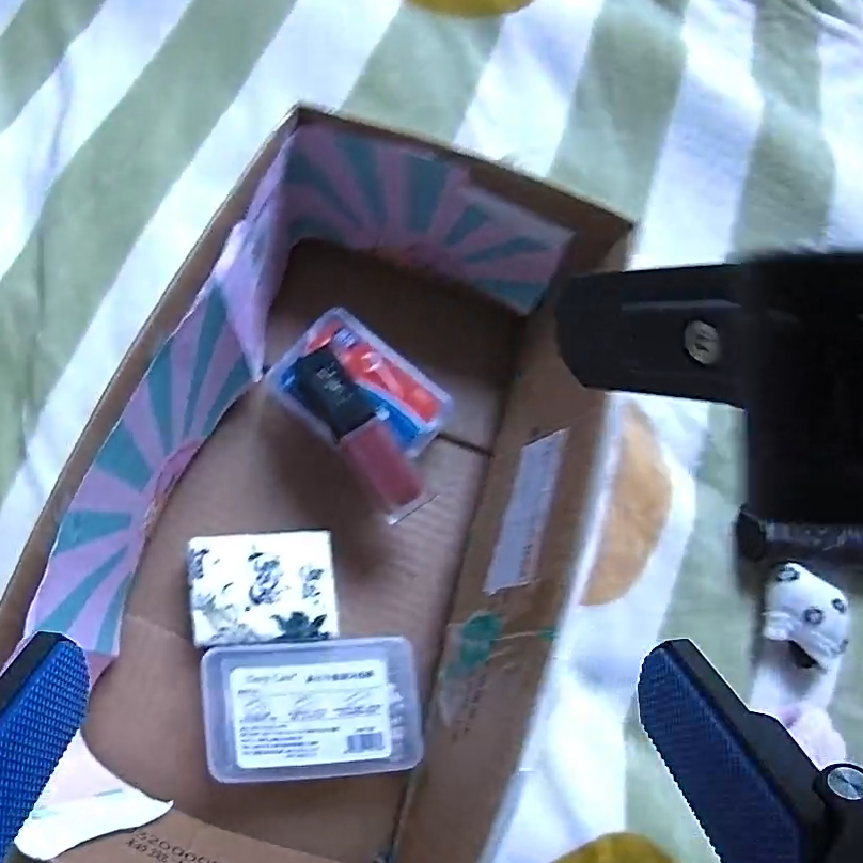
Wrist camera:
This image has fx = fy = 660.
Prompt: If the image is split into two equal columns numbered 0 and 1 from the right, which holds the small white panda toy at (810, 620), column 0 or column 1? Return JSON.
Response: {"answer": "column 0"}

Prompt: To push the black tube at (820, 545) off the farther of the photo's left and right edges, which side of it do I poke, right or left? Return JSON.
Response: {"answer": "right"}

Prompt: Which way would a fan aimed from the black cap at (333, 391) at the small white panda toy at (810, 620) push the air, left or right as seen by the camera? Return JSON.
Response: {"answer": "right"}

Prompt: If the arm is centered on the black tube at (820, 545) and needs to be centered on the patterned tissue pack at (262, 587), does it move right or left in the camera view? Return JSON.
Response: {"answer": "left"}

